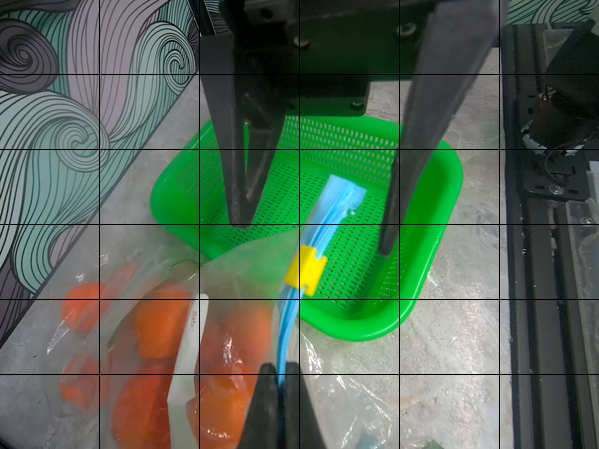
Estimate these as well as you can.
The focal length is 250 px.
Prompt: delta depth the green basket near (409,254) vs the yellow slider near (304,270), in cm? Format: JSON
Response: {"result_cm": 20.0}

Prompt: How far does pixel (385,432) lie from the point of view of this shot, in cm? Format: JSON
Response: {"result_cm": 27.5}

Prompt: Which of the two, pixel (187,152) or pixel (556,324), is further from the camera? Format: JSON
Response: {"result": "pixel (187,152)"}

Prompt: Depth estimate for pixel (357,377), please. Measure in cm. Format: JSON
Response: {"result_cm": 30.2}

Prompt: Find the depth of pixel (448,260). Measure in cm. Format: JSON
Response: {"result_cm": 35.3}

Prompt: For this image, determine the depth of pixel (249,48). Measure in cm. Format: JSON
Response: {"result_cm": 11.4}

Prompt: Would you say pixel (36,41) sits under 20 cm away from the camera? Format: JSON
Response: {"result": false}

